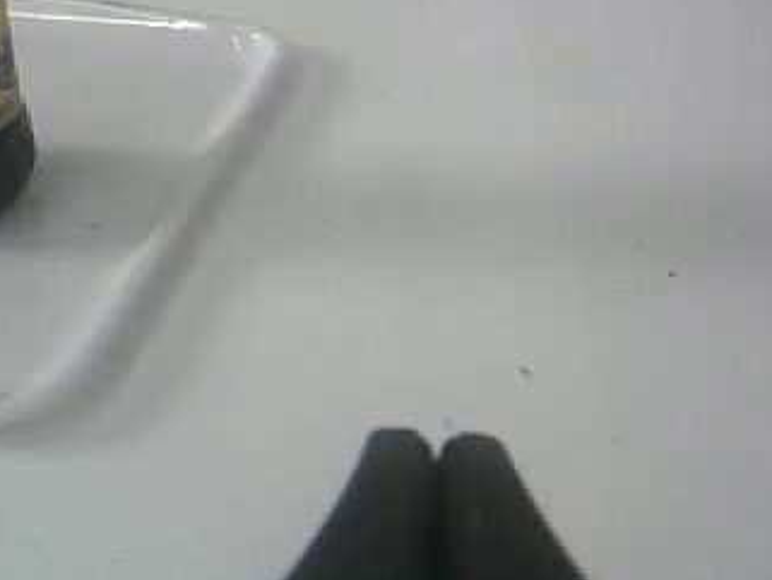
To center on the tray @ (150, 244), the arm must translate left.
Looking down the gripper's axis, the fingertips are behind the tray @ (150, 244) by 28.4 cm.
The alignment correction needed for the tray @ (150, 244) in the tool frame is 9.5 cm to the left and 8.5 cm down.
